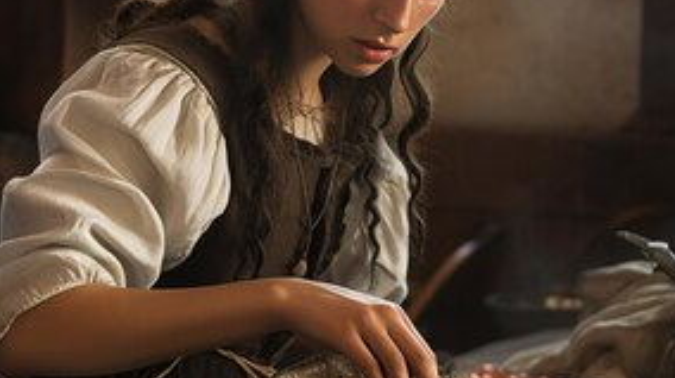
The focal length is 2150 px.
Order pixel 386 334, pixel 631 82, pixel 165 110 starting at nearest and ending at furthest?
pixel 386 334, pixel 165 110, pixel 631 82

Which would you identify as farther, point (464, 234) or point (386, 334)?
point (464, 234)

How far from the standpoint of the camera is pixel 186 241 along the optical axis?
287 centimetres

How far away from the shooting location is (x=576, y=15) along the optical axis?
6.17 metres

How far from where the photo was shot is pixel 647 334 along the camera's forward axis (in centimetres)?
411

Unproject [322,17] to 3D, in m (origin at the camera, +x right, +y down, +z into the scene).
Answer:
(-0.02, -0.23, 2.96)

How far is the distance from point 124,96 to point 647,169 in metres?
3.33

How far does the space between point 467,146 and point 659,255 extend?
299 cm

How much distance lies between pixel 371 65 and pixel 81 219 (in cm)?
49

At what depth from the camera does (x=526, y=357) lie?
185 inches

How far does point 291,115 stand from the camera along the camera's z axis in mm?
3072

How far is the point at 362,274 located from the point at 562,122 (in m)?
3.09

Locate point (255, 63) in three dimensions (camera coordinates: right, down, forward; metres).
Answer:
(-0.11, -0.18, 3.00)

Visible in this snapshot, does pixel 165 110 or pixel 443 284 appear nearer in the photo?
pixel 165 110

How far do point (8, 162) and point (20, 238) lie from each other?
4057mm

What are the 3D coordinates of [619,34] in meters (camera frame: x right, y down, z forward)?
(0.79, -0.43, 6.10)

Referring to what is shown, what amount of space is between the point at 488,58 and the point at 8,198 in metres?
3.71

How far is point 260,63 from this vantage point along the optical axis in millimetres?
3007

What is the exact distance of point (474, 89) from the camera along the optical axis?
253 inches

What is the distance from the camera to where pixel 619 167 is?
6014 millimetres

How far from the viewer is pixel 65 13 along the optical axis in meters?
6.69

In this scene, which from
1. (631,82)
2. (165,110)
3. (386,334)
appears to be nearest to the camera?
(386,334)
